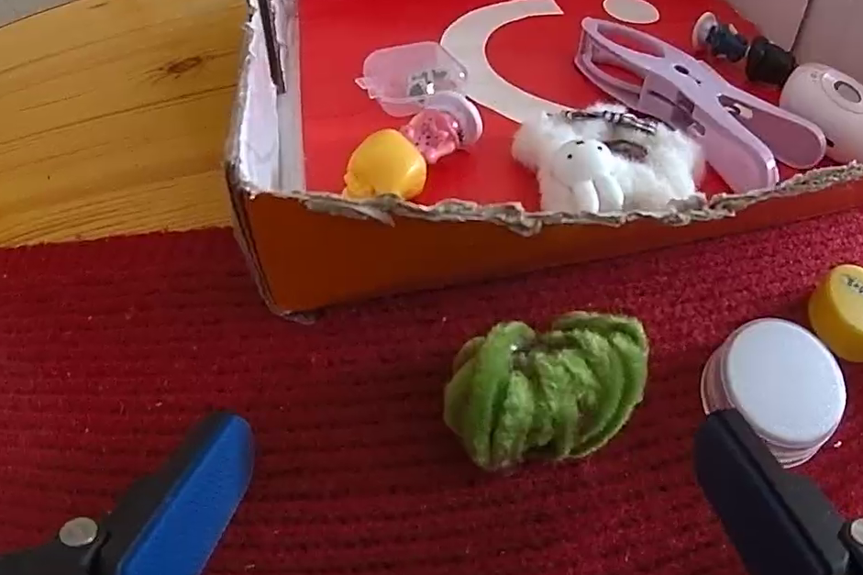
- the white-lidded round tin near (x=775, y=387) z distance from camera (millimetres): 118
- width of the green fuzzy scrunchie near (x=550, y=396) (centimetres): 3
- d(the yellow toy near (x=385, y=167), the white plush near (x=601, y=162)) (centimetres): 6
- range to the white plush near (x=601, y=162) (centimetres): 14
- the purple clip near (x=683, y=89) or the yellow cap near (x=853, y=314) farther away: purple clip
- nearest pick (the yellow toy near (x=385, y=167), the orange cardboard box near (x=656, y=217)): orange cardboard box
